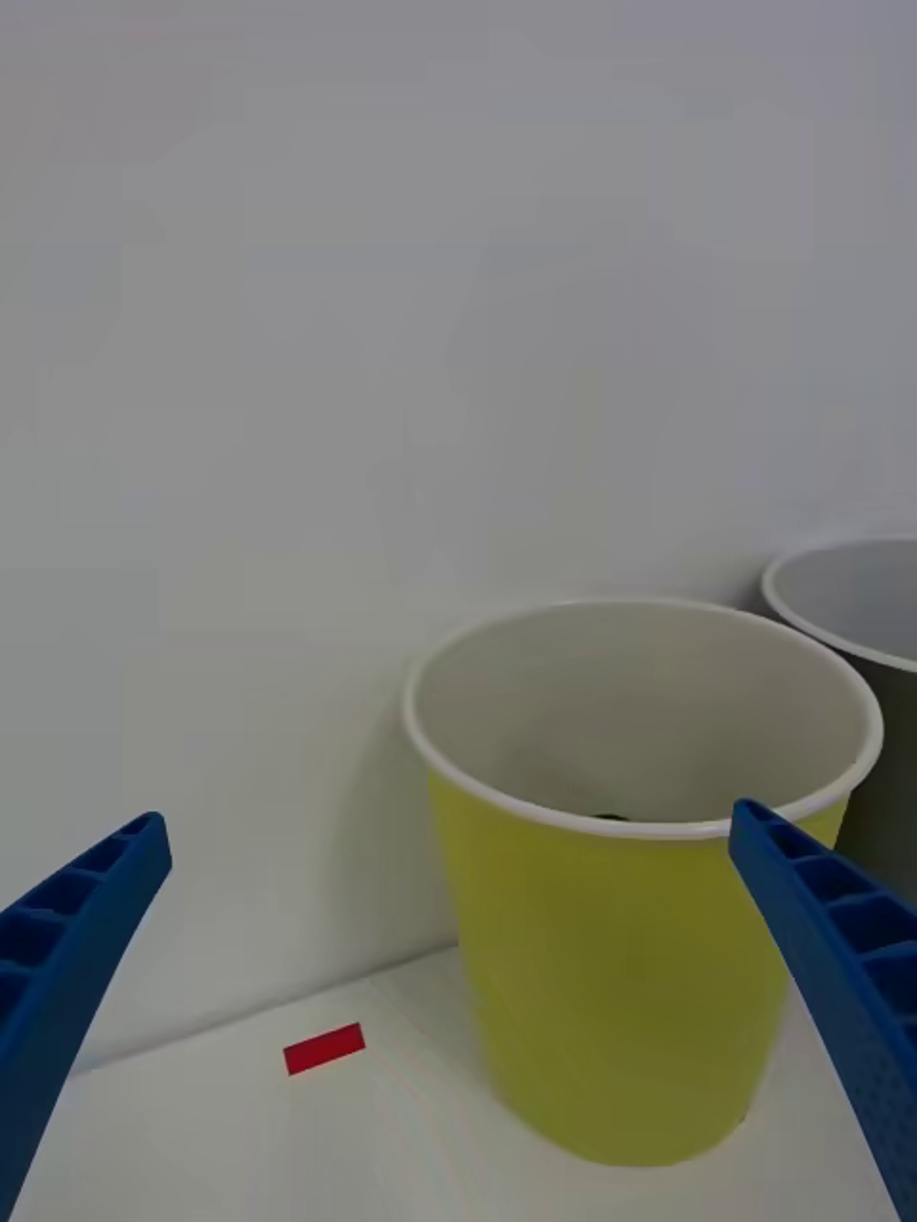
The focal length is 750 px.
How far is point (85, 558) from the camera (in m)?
0.325
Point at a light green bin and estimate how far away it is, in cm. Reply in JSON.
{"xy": [610, 995], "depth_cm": 30.5}
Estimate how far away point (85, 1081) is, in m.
0.427
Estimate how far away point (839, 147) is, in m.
0.398
